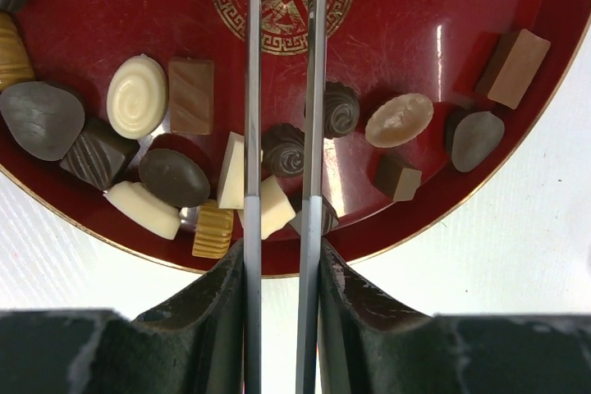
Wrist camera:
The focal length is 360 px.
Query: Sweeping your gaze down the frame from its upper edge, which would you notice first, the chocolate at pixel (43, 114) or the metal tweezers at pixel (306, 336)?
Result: the chocolate
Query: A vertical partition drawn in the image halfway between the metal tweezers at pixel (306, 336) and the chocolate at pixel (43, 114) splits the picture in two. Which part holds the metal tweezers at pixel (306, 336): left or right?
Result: right
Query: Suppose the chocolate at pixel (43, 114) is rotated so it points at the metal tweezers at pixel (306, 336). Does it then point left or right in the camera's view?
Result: right
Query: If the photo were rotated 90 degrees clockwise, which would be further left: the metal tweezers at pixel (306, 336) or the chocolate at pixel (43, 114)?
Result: the metal tweezers
